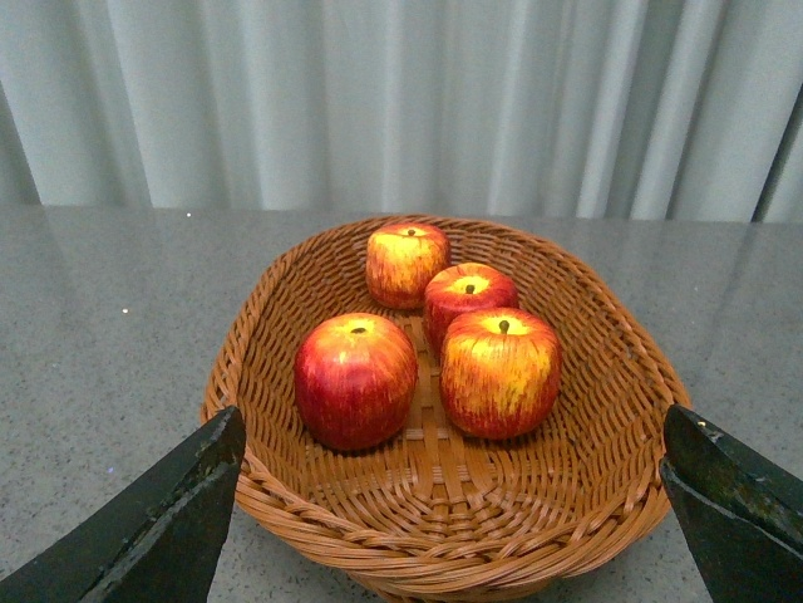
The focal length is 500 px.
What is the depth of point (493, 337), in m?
0.27
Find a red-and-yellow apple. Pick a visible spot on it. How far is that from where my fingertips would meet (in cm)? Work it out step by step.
Where the fingertips would meet: at (445, 414), depth ≈ 10.2 cm
Red-and-yellow apple: at (355, 369), depth ≈ 25.5 cm
Forward = object depth - fingertip depth = 25.5 - 10.2 = 15.3 cm
Right of the fingertips ≈ -3.2 cm
Down from the fingertips ≈ 1.0 cm
Total distance = sqrt(forward^2 + right^2 + down^2) = sqrt(15.3^2 + (-3.2)^2 + 1.0^2) = 15.7 cm
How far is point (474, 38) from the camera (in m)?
0.60
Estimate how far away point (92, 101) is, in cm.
65.4
